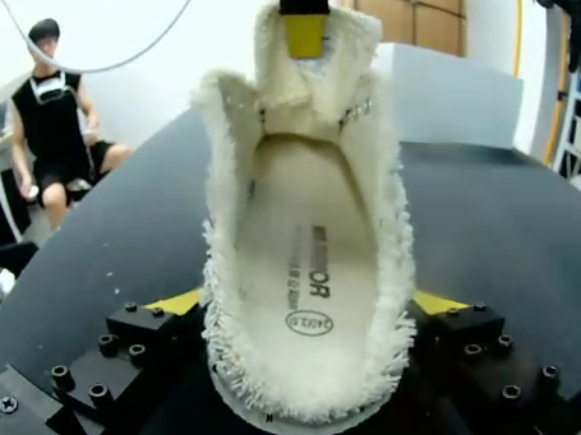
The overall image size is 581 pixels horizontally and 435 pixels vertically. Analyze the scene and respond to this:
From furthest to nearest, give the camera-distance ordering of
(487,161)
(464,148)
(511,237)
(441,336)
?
(464,148)
(487,161)
(511,237)
(441,336)

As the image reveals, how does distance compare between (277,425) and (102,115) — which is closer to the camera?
(277,425)

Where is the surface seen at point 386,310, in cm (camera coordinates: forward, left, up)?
(8.2, -3.1, -3.1)

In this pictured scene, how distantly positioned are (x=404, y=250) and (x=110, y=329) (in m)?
0.104

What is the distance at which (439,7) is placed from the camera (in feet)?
3.376

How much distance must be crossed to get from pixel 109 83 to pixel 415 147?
6.067ft

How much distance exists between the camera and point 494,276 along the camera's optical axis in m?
0.135

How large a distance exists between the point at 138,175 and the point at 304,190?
0.206 meters

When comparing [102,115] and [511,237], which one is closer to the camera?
[511,237]

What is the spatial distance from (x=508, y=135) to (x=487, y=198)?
0.918 feet

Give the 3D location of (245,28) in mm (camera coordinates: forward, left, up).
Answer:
(1209, 265, 1027)

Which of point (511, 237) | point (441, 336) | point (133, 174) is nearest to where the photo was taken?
point (441, 336)

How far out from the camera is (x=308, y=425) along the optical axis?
0.066m

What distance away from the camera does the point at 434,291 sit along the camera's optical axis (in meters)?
0.133

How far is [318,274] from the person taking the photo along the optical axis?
0.121 meters

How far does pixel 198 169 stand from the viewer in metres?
0.272

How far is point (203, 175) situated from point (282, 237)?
155 millimetres

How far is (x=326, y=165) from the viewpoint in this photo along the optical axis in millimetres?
167

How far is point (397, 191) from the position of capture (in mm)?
100

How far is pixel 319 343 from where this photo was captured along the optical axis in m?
0.093

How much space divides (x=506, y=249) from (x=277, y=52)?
0.688ft

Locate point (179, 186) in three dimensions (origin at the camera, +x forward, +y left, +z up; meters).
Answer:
(0.238, 0.104, 0.027)

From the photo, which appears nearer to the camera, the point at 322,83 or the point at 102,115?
the point at 322,83
